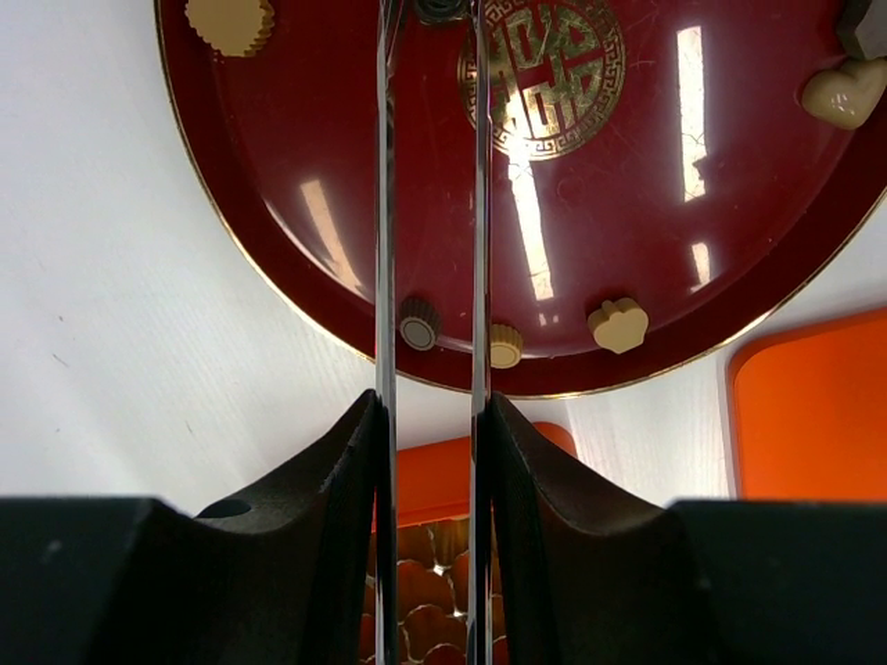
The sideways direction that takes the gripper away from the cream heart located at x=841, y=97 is left.
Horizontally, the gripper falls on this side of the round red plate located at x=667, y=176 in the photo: left
